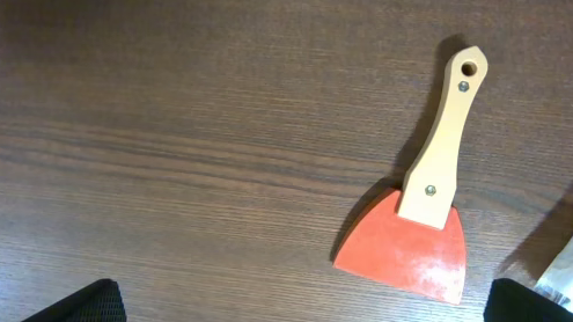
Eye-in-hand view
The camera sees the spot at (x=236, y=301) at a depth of 296 millimeters.
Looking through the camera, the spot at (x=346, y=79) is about 283 millimeters away.
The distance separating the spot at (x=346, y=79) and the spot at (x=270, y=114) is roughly 64 millimeters.
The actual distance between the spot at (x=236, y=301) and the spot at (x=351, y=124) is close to 164 millimeters.
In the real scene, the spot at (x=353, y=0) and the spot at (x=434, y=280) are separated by 218 millimeters, point to point.
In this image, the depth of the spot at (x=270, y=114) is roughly 289 millimeters.
